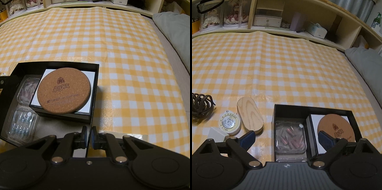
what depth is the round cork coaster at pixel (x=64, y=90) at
17.8 cm.
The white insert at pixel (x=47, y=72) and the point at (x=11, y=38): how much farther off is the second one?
13.9 cm.
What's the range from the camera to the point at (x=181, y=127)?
20.9 cm.
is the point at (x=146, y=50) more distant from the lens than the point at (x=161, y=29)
Nope.
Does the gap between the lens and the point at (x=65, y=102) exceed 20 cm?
Nope.
